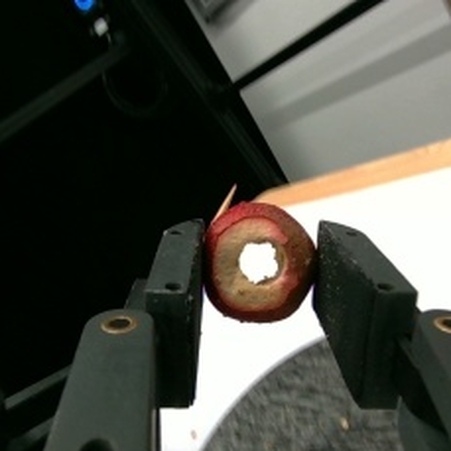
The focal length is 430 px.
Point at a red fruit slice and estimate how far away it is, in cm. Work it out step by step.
Position in the image: (262, 302)
Edges: (260, 203), (260, 322)
Size in the image = 322 - 203 = 119 px
Physical size ≈ 2.9 cm
Distance = focal length × physical size / size in the image = 430 × 2.9 / 119 = 10.5 cm
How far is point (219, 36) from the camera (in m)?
1.649
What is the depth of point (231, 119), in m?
1.567
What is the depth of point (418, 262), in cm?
31.0
